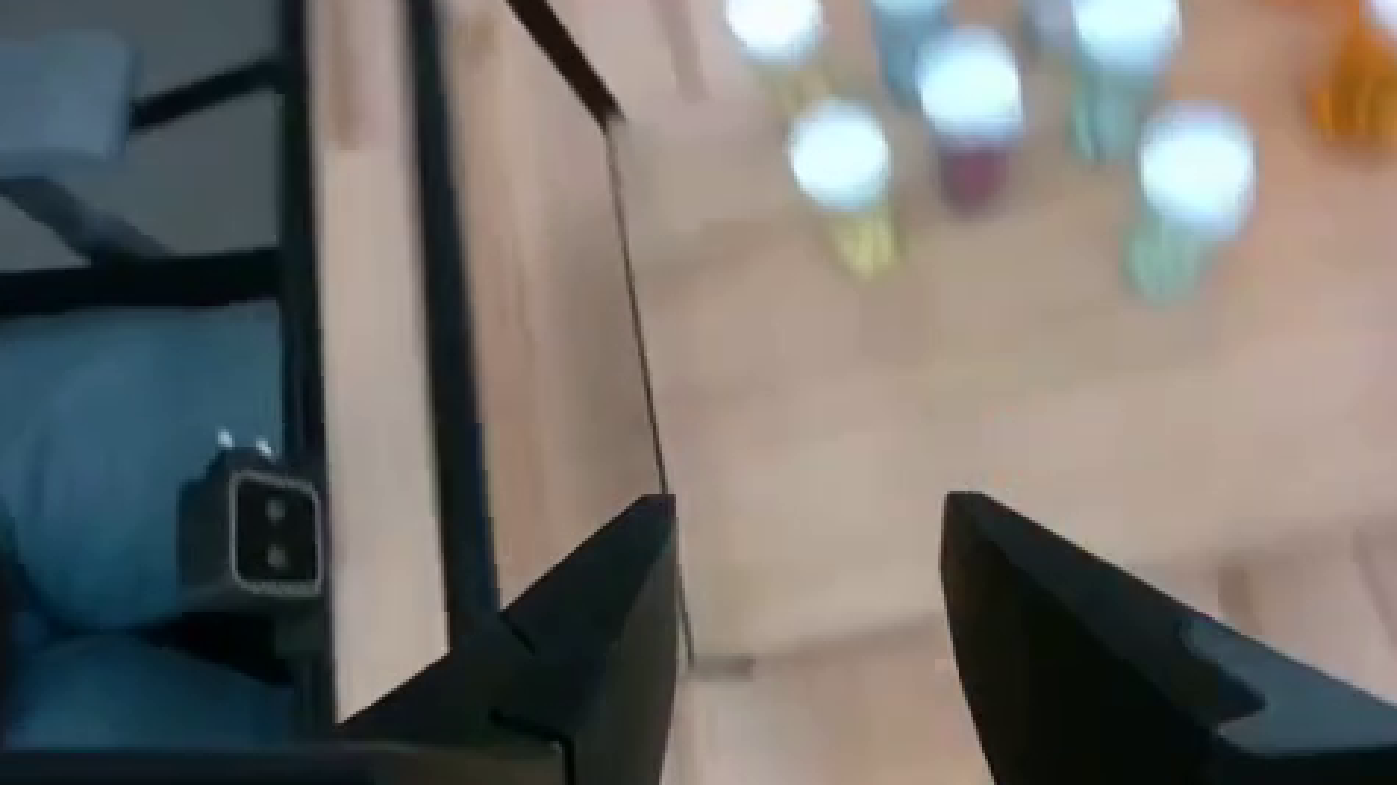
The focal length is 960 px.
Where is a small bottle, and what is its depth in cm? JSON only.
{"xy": [1195, 148], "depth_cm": 23.6}
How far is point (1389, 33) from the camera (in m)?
0.231
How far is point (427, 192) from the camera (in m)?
0.196
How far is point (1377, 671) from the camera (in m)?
0.287
